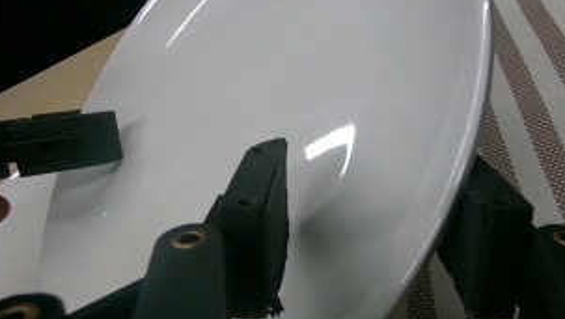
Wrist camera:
**Question:** Range to the point at x=196, y=43 in centimeters? Round it. Reply in plain English.
**Answer:** Its depth is about 20 cm.

**Question:** Range to the point at x=144, y=193 in centimeters? Round it. Reply in plain English.
**Answer:** Its depth is about 18 cm.

**Question:** Range to the point at x=482, y=168 in centimeters? Round it. Reply in plain English.
**Answer:** Its depth is about 8 cm.

**Question:** Range to the point at x=442, y=12 in centimeters? Round it. Reply in plain English.
**Answer:** Its depth is about 9 cm.

**Question:** Range to the point at x=532, y=277 in centimeters? Round it. Reply in plain English.
**Answer:** Its depth is about 6 cm.

**Question:** Range to the point at x=355, y=280 in centimeters? Round it. Reply in plain English.
**Answer:** Its depth is about 8 cm.

**Question:** How far do you reckon the point at x=196, y=43 is from the point at x=442, y=12 in centimeters? Round it. Reply in plain English.
**Answer:** Straight line: 14 cm.

**Question:** Estimate the distance between the camera and the point at x=120, y=200. (Unit: centimeters) Round it. Reply in plain English.
**Answer:** Depth: 18 cm.

